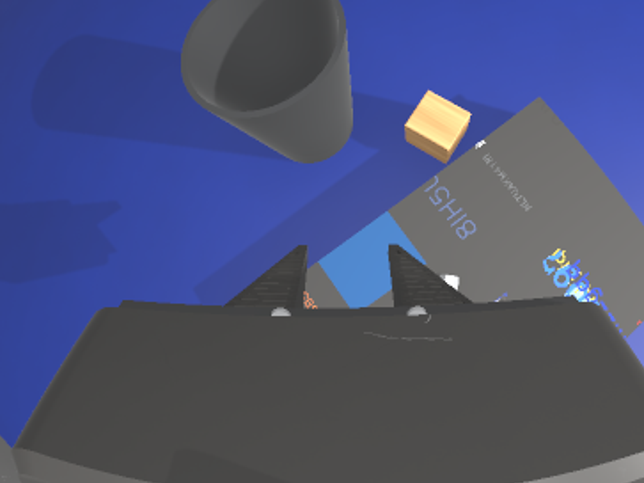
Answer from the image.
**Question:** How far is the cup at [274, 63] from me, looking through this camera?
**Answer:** 237 mm

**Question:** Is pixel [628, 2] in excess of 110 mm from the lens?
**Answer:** Yes

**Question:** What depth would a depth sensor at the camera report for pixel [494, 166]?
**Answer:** 214 mm

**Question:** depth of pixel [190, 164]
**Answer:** 283 mm

